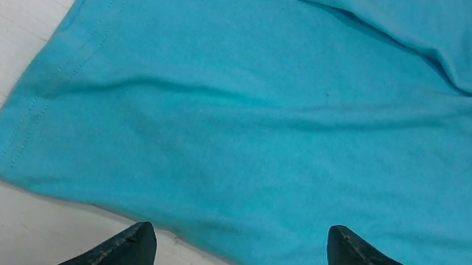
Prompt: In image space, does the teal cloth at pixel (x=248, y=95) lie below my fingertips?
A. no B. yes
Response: A

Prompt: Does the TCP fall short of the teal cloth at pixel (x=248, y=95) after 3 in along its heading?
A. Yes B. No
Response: A

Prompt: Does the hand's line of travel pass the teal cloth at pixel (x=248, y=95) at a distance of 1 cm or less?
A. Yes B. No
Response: B

